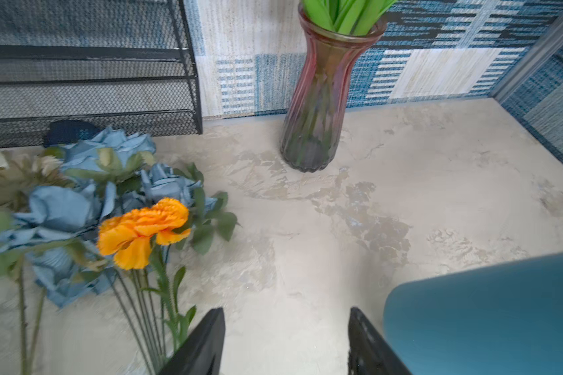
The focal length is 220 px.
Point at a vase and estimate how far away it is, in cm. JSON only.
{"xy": [313, 122], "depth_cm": 32.4}
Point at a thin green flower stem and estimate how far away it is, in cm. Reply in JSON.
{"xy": [133, 330], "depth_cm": 26.0}
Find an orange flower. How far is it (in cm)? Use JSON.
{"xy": [127, 231], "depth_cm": 18.7}
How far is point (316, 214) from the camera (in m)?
0.364
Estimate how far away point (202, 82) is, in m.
0.411
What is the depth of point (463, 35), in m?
0.481
